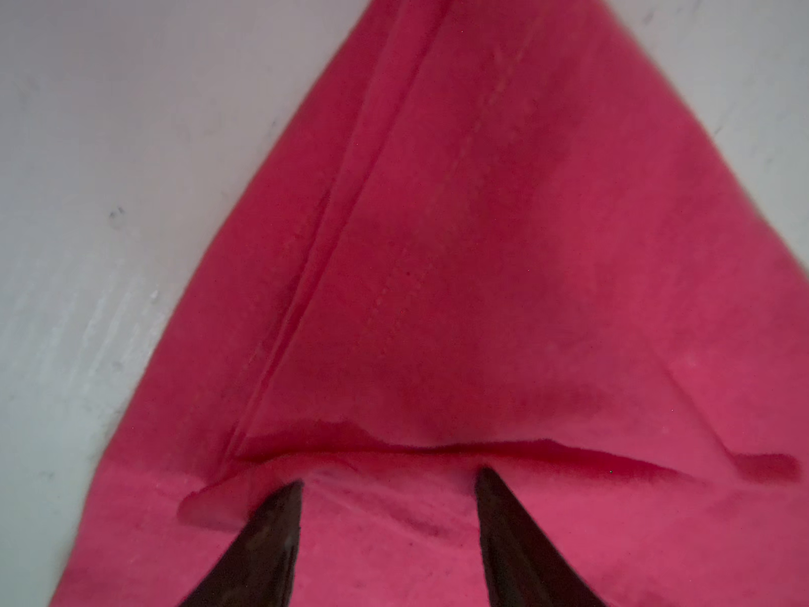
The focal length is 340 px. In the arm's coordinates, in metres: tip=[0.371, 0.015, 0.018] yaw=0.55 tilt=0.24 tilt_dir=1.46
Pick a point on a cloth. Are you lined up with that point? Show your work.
Cloth: at (495, 276)
Spot straight below the gripper: (384, 488)
Offset right in the image ≈ 0.029 m
Offset up in the image ≈ 0.056 m
Image right, in the arm's axes = (cos(yaw), sin(yaw)) = (cos(0.55), sin(0.55)) = (0.853, 0.523)
Image up, in the arm's axes = (-sin(yaw), cos(yaw)) = (-0.523, 0.853)
Move = offset right × image right + offset up × image up = 0.029 × (0.853, 0.523) + 0.056 × (-0.523, 0.853) = (-0.005, 0.063) m
Goal = tip + move = (0.371, 0.015) + (-0.005, 0.063) = (0.366, 0.078) m
Distance to move = √((-0.005)² + 0.063²) = 0.063 m
Lined up (within 0.02 m)? 0.063 ≥ 0.02, so no
